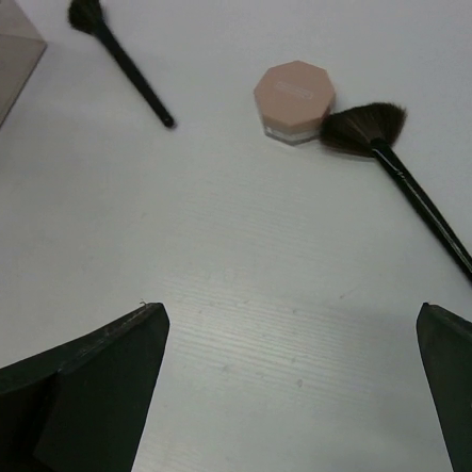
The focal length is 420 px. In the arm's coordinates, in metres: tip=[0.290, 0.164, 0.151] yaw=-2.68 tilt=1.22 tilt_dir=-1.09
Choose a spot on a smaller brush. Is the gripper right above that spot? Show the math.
Smaller brush: at (85, 21)
Going straight down, the gripper lands at: (308, 362)
Gap right in the image ≈ -0.215 m
Gap up in the image ≈ 0.329 m
Image right, in the arm's axes = (cos(yaw), sin(yaw)) = (cos(-2.68), sin(-2.68)) = (-0.895, -0.445)
Image up, in the arm's axes = (-sin(yaw), cos(yaw)) = (0.445, -0.895)
Move = gap right × image right + gap up × image up = -0.215 × (-0.895, -0.445) + 0.329 × (0.445, -0.895) = (0.339, -0.199) m
Target = tip + move = (0.290, 0.164) + (0.339, -0.199) = (0.629, -0.035) m
Length of the move = √(0.339² + (-0.199)²) = 0.393 m
Lined up (within 0.02 m)? 0.393 ≥ 0.02, so no
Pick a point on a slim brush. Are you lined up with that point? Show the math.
Slim brush: at (368, 130)
Going straight down, the gripper lands at: (308, 362)
Gap right in the image ≈ 0.052 m
Gap up in the image ≈ 0.181 m
Image right, in the arm's axes = (cos(yaw), sin(yaw)) = (cos(-2.68), sin(-2.68)) = (-0.895, -0.445)
Image up, in the arm's axes = (-sin(yaw), cos(yaw)) = (0.445, -0.895)
Move = gap right × image right + gap up × image up = 0.052 × (-0.895, -0.445) + 0.181 × (0.445, -0.895) = (0.034, -0.185) m
Target = tip + move = (0.290, 0.164) + (0.034, -0.185) = (0.324, -0.021) m
Length of the move = √(0.034² + (-0.185)²) = 0.188 m
Lined up (within 0.02 m)? 0.188 ≥ 0.02, so no
